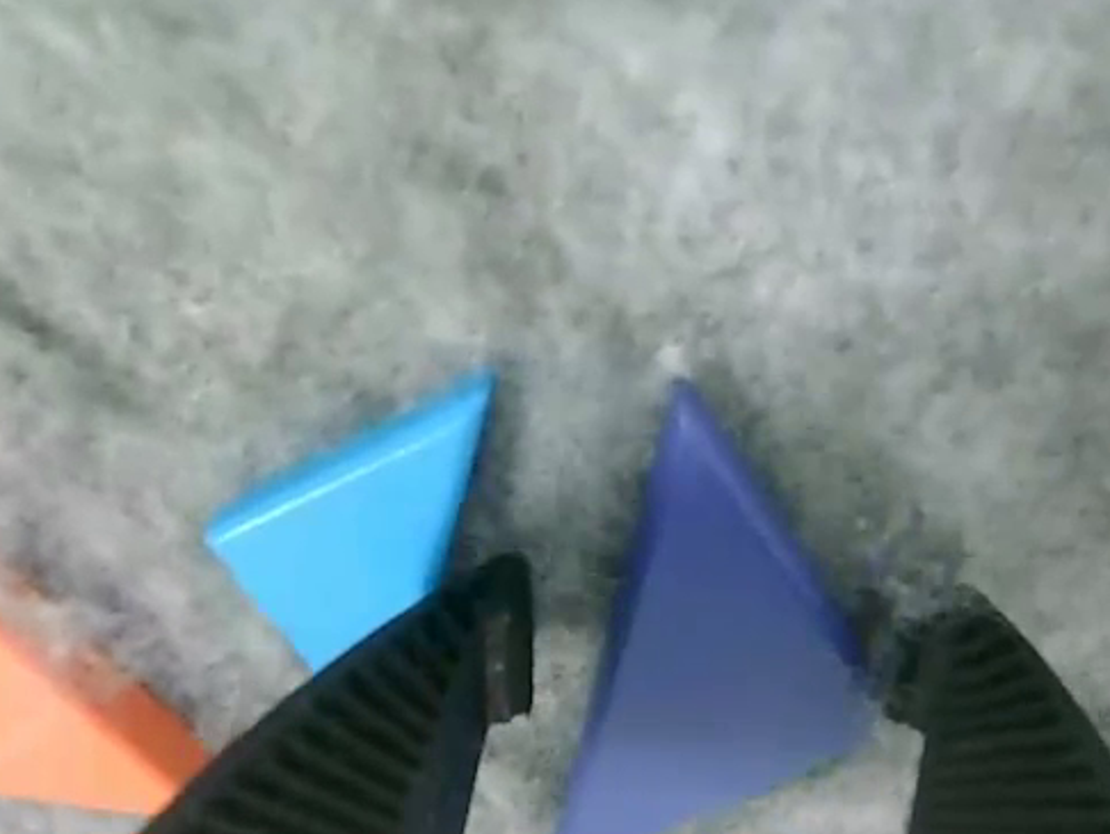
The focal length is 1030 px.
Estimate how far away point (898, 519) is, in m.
0.113
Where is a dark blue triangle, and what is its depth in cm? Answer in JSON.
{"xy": [713, 592], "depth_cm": 11.0}
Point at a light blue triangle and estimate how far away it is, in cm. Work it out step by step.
Pixel: (362, 524)
Opposite edges: (255, 599), (483, 443)
Span in pixels = √((483 − 255)² + (599 − 443)²) = 276 px
True span ≈ 3.0 cm
Distance from the camera = focal length × true span ÷ span in pixels = 1030 × 3.0 ÷ 276 = 11.2 cm
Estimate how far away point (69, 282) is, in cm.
10.3
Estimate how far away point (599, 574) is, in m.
0.118
